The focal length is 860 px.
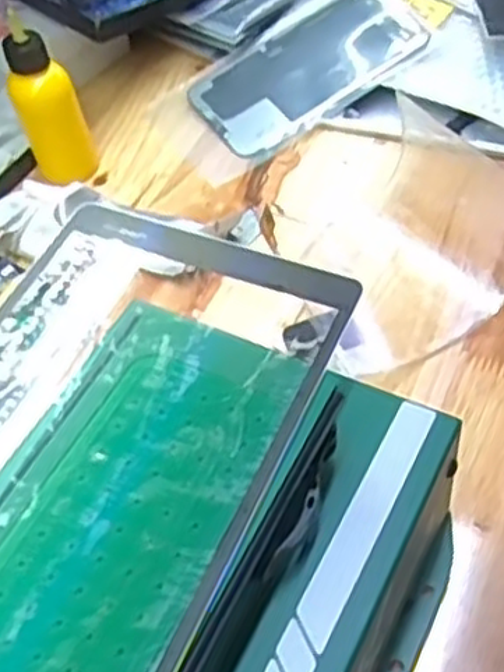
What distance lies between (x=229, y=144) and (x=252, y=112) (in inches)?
1.04

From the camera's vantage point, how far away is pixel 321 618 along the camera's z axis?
28.6 centimetres

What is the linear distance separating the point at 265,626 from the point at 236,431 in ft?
0.22

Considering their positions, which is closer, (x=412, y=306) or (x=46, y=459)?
(x=46, y=459)

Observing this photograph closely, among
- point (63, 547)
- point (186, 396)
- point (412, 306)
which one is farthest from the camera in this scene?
point (412, 306)

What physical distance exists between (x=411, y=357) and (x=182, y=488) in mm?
213

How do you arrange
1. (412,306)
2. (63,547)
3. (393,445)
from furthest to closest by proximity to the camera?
(412,306) → (393,445) → (63,547)

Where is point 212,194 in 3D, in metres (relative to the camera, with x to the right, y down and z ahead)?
(-0.022, -0.086, 0.537)

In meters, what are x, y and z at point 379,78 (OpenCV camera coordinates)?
(0.083, -0.167, 0.557)

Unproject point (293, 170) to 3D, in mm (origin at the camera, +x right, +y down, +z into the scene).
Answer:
(27, -103, 543)

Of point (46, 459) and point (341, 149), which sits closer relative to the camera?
point (46, 459)

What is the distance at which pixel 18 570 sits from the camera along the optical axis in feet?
0.87

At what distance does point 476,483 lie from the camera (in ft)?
1.32

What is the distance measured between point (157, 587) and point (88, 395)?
0.07 meters

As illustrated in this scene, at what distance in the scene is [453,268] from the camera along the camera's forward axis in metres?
0.48

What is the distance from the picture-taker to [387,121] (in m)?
0.55

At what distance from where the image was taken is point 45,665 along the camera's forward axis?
0.809 ft

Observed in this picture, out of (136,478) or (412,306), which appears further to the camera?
(412,306)

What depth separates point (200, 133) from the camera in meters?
0.57

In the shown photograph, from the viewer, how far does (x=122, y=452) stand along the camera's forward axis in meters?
0.28

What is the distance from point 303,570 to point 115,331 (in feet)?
0.35

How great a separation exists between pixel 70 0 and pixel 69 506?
397 mm

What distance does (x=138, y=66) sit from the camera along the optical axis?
62.1cm
